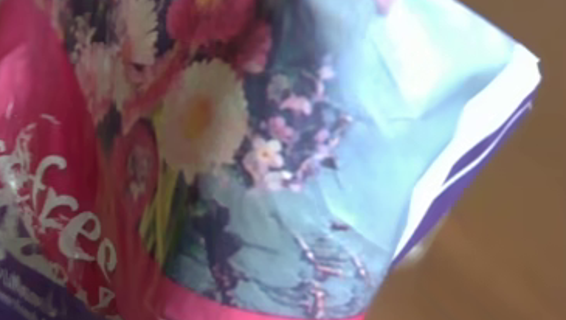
The z-distance from the camera to the spot at x=391, y=302 is 28 in.
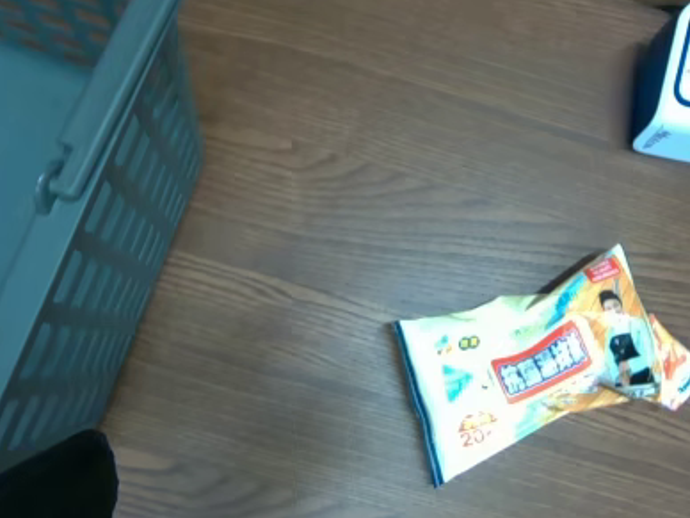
The z-distance from the camera to the spot at x=539, y=235 is 20 in.
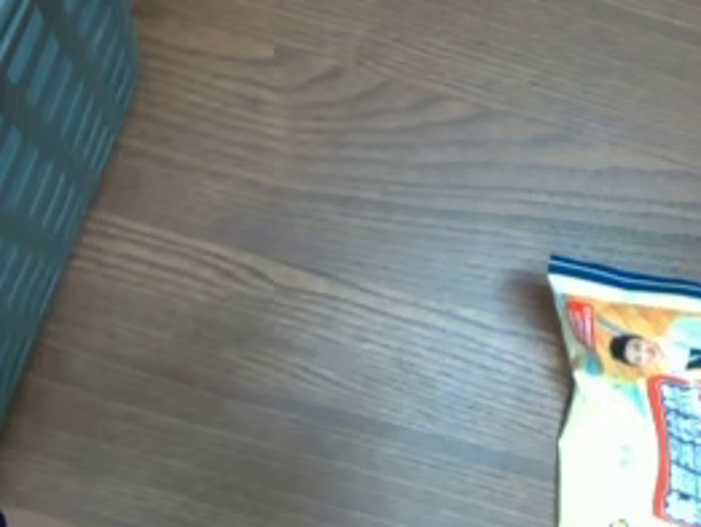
The z-distance from the camera to the spot at x=423, y=108 is 21 in.
